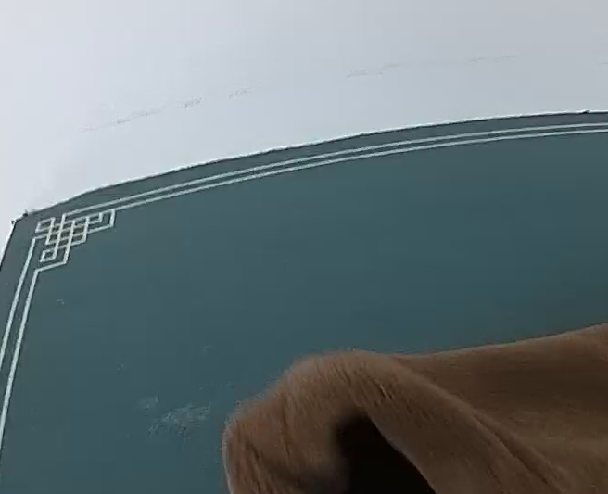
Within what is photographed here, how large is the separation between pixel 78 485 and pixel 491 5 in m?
0.501

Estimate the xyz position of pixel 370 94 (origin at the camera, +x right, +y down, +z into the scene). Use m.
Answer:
(0.059, -0.141, 0.506)

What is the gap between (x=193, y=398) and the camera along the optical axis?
260mm

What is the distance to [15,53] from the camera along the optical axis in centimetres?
39.7

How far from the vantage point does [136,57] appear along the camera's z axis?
0.431m

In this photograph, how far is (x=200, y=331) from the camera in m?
0.298

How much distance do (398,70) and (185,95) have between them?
0.187 meters

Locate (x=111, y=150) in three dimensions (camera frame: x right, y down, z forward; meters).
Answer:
(-0.162, -0.089, 0.470)

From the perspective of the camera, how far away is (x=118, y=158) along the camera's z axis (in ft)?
1.557

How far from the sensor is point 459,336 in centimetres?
28.1

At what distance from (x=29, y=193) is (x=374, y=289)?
32.9 centimetres

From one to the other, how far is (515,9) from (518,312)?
1.105ft

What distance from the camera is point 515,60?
515 mm

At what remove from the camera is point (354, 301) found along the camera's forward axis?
1.014ft

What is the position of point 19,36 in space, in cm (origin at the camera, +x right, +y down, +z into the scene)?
(-21.7, -17.9, 39.0)

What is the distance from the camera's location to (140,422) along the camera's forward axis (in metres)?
0.251
